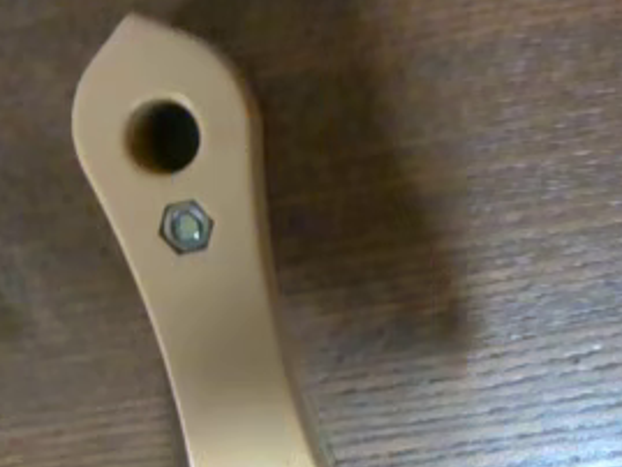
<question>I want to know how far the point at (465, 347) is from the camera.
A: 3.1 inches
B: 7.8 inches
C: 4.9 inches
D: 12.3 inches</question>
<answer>C</answer>
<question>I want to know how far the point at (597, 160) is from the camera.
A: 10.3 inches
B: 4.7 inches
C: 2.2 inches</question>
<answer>B</answer>
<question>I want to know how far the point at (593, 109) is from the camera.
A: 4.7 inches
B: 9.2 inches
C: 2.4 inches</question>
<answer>A</answer>
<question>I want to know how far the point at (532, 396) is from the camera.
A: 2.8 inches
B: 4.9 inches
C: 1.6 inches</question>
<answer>B</answer>
